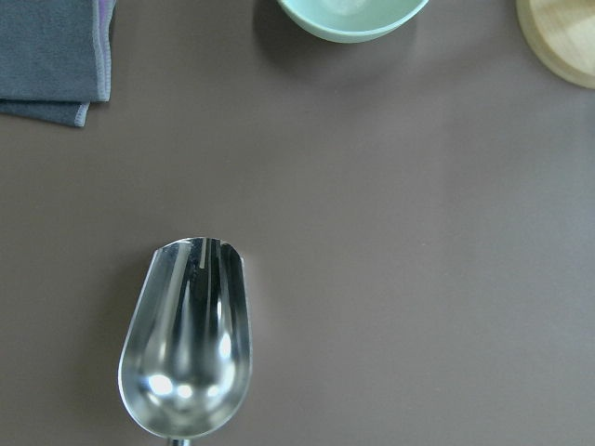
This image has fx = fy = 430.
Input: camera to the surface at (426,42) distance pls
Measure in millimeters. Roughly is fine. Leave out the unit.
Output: 360
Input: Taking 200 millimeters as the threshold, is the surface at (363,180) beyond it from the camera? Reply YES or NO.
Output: YES
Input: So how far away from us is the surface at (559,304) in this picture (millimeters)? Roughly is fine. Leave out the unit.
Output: 362
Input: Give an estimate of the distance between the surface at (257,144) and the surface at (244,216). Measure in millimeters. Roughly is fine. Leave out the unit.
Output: 61
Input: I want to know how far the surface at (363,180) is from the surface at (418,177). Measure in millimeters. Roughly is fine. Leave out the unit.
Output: 46
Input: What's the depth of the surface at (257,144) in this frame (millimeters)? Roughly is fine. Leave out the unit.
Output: 359
